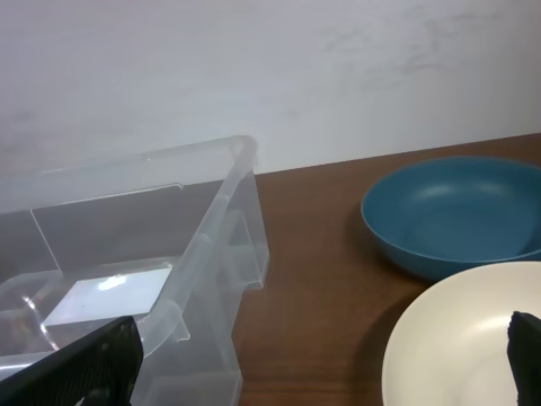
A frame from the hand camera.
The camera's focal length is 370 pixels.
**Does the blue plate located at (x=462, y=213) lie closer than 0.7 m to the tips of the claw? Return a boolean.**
true

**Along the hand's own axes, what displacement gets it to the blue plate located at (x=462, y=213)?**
right by 0.168 m, down by 0.117 m, forward by 0.308 m

